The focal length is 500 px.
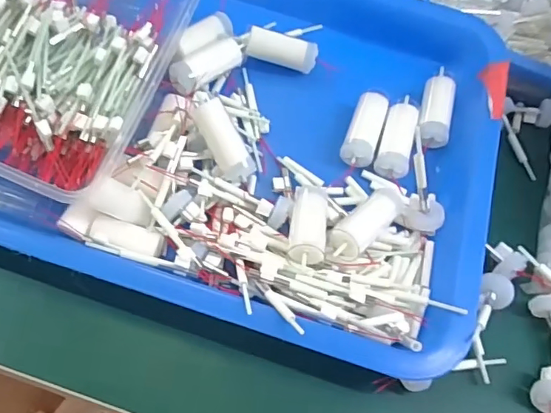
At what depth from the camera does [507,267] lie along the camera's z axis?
0.31m

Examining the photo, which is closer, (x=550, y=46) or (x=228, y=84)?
(x=228, y=84)

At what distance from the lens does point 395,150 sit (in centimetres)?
33.4

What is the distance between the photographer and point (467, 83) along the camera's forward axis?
359 mm

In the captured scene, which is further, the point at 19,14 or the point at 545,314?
the point at 545,314

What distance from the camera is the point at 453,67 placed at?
1.224ft

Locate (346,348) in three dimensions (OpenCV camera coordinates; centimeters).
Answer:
(3.6, 7.5, 26.4)

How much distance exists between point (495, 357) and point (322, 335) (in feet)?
0.34

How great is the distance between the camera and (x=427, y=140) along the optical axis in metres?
0.34

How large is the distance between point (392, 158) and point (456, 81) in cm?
8.6

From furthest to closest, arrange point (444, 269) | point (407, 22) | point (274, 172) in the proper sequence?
1. point (407, 22)
2. point (274, 172)
3. point (444, 269)

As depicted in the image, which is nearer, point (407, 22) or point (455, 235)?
point (455, 235)

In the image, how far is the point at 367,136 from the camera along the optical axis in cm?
33.2

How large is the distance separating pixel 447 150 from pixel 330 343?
162 millimetres

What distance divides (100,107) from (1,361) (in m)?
0.16

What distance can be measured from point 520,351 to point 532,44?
245mm

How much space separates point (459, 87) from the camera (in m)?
0.36

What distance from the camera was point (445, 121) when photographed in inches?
13.50

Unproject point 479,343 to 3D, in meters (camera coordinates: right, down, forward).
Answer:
(0.113, 0.077, 0.290)

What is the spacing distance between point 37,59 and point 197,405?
22.6cm

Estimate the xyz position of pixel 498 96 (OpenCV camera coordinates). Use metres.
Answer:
(0.143, -0.071, 0.343)

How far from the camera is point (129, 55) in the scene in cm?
29.3

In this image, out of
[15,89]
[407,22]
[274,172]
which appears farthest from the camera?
[407,22]
